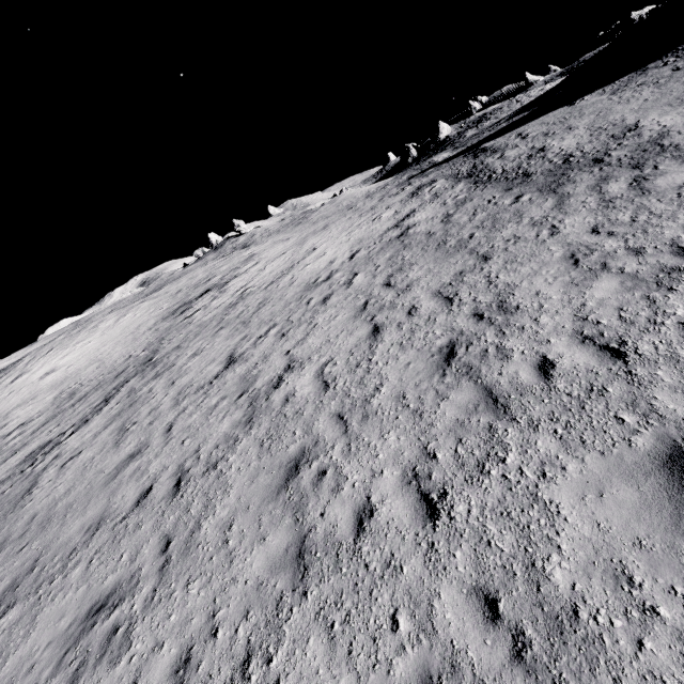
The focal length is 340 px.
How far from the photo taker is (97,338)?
2227 cm

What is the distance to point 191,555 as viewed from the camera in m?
6.18

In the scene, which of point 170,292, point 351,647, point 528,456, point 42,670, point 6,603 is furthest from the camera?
point 170,292

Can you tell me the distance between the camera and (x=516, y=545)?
423 cm

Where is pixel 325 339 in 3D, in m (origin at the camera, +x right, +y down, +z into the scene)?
(-0.51, -0.08, 10.59)

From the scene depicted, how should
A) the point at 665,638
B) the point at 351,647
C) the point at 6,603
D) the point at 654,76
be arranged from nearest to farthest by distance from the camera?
the point at 665,638 < the point at 351,647 < the point at 6,603 < the point at 654,76

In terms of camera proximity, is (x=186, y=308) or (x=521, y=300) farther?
(x=186, y=308)

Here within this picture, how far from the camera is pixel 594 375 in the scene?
18.6 feet

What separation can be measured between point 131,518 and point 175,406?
404cm

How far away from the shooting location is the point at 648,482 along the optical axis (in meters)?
4.18

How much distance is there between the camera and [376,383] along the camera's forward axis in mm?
7867

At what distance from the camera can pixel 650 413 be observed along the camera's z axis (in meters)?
4.82

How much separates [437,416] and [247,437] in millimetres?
4586

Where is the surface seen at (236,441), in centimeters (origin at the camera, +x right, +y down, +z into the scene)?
(-256, 243, 830)

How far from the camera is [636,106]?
15.8 metres

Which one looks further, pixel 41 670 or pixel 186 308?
pixel 186 308

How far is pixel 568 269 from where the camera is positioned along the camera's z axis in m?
8.22

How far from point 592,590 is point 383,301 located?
8438 mm

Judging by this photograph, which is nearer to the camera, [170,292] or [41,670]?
[41,670]

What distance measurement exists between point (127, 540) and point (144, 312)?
19.8 m

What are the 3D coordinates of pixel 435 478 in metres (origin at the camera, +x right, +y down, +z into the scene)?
(1.47, 2.15, 5.39)

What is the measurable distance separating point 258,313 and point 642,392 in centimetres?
1315

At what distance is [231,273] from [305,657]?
24.5 metres
